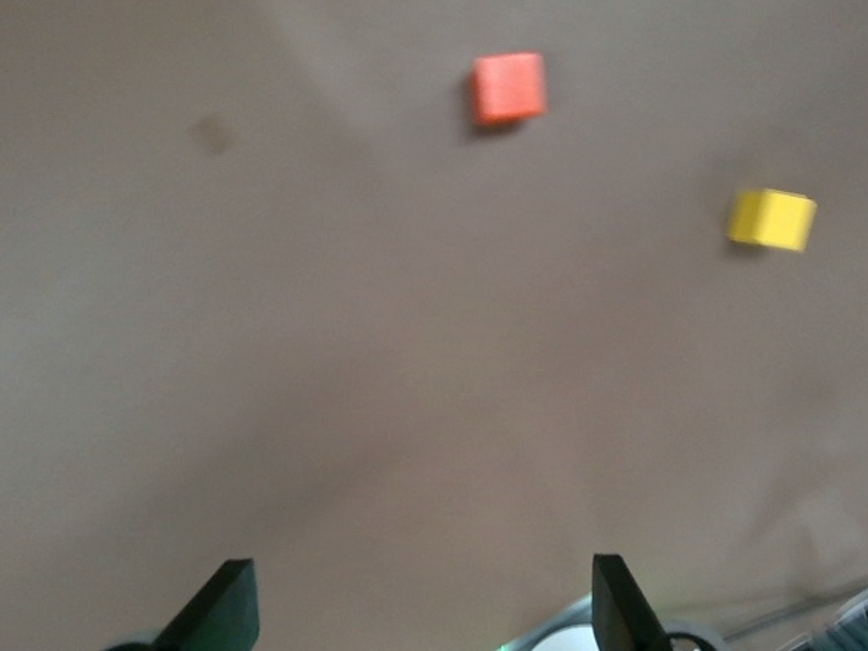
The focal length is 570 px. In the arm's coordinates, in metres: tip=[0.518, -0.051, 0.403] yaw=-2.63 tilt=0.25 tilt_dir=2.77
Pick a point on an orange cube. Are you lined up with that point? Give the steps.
Orange cube: at (509, 90)
Going straight down, the gripper lands at: (383, 300)
Offset right in the picture ≈ 0.115 m
Offset up in the picture ≈ 0.183 m
Picture right, in the arm's axes = (cos(yaw), sin(yaw)) = (cos(-2.63), sin(-2.63)) = (-0.872, -0.490)
Picture up, in the arm's axes = (-sin(yaw), cos(yaw)) = (0.490, -0.872)
Move = offset right × picture right + offset up × picture up = 0.115 × (-0.872, -0.490) + 0.183 × (0.490, -0.872) = (-0.011, -0.216) m
Goal = tip + move = (0.518, -0.051) + (-0.011, -0.216) = (0.507, -0.267) m
Length of the move = √((-0.011)² + (-0.216)²) = 0.216 m
Lined up (within 0.02 m)? 0.216 ≥ 0.02, so no
